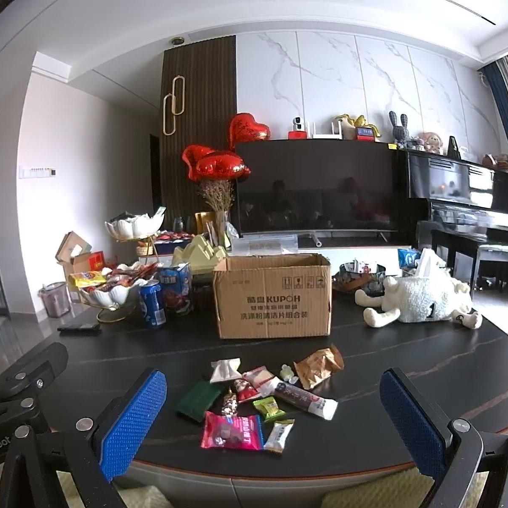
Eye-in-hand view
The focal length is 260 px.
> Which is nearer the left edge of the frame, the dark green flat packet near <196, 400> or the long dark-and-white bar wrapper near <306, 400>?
The dark green flat packet
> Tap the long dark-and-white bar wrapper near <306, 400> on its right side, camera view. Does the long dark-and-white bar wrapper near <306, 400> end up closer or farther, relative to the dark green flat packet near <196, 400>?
Closer
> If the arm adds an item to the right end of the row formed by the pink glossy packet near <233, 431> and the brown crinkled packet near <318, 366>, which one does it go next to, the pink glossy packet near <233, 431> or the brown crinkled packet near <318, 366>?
The brown crinkled packet
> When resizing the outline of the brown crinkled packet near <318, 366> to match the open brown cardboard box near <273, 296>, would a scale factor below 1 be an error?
Yes
